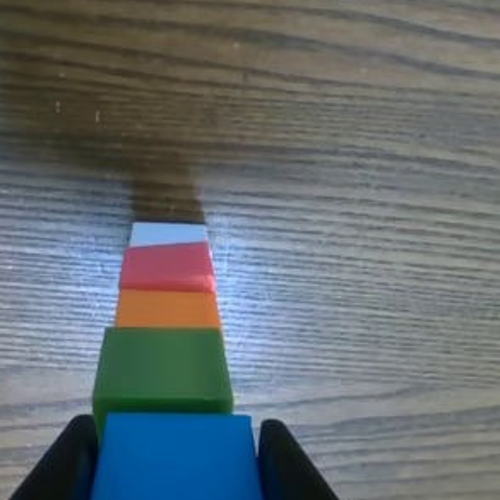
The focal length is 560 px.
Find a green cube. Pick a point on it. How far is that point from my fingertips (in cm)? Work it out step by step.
Where the fingertips would meet: pixel (175, 450), depth ≈ 9.9 cm
Green cube: pixel (163, 374), depth ≈ 10.5 cm
Forward = object depth - fingertip depth = 10.5 - 9.9 = 0.6 cm
Right of the fingertips ≈ -0.2 cm
Down from the fingertips ≈ -1.3 cm
Total distance = sqrt(forward^2 + right^2 + down^2) = sqrt(0.6^2 + (-0.2)^2 + (-1.3)^2) = 1.4 cm
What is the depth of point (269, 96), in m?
0.18
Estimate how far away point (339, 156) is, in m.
0.19
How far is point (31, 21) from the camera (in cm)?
17.1
